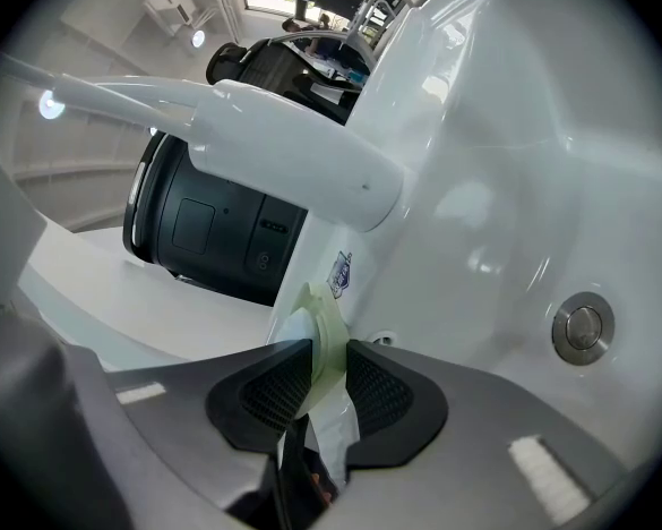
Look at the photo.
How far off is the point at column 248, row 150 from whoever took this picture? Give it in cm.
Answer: About 7.0 cm
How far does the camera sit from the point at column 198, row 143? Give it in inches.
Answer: About 2.5 in
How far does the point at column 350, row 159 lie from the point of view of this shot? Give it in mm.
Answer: About 78 mm
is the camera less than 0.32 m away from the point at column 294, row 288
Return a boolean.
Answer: True
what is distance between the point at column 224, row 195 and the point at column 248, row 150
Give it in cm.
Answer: About 48.7 cm
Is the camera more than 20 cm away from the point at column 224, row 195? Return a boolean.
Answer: True
